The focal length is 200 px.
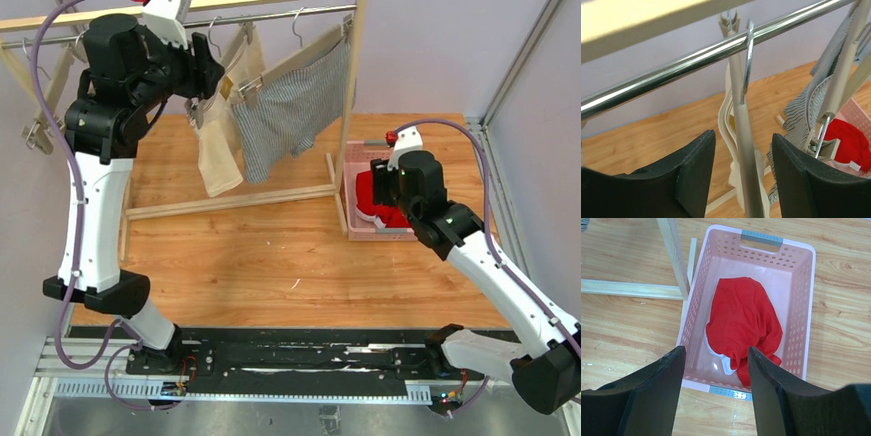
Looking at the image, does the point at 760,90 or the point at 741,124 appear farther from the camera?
the point at 760,90

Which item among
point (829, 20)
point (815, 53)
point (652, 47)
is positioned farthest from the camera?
point (815, 53)

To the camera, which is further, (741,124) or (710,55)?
(741,124)

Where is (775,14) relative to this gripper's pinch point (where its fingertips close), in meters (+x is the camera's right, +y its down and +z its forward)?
(0.127, -0.286, 0.391)

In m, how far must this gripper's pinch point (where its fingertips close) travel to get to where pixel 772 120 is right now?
0.570

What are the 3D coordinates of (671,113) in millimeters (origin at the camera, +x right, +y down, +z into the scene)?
(-197, 17, 728)

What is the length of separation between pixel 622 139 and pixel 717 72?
1.290ft

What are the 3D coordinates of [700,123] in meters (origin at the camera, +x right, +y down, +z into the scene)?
(-0.088, 0.052, 0.703)

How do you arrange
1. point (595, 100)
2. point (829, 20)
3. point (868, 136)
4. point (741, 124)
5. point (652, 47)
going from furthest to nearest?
point (829, 20) → point (868, 136) → point (652, 47) → point (741, 124) → point (595, 100)

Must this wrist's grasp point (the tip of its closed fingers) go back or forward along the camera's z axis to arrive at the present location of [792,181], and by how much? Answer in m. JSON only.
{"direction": "back", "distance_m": 0.065}

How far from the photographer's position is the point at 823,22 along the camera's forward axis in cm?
65.3

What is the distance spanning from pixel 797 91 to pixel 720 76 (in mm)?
312

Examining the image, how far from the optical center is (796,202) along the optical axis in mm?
78

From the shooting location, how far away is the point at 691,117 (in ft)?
2.354

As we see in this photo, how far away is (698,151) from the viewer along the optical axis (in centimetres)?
10.9

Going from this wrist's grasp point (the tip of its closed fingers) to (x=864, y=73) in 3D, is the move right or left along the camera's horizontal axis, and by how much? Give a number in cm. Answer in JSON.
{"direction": "right", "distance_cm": 21.9}

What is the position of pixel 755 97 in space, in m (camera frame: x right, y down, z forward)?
(0.115, -0.043, 0.747)

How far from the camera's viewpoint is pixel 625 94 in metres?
0.089

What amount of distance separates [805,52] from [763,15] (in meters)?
0.311

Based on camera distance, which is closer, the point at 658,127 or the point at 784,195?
the point at 784,195

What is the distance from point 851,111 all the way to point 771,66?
331 millimetres

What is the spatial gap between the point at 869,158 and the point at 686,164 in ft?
2.216

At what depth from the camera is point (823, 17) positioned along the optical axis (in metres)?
0.633

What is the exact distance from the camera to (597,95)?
88 millimetres

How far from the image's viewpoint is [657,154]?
2.139 ft

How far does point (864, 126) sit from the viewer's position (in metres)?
0.613
